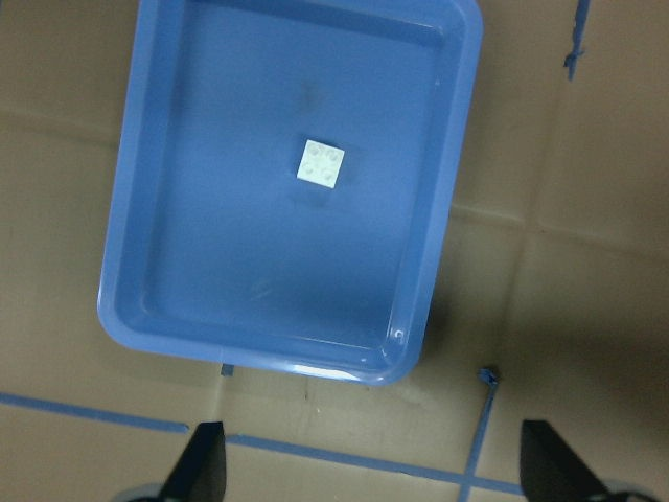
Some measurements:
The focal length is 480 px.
the spot at pixel (171, 55) observed depth (centimeters)	39.2
distance from the spot at pixel (404, 24) to the spot at pixel (402, 192) (centimeters)	14.1
the spot at pixel (216, 182) camera distance (centimeters)	41.3
the spot at pixel (5, 335) distance from viewpoint (centimeters)	41.5
depth to the spot at pixel (170, 23) (centimeters)	38.4
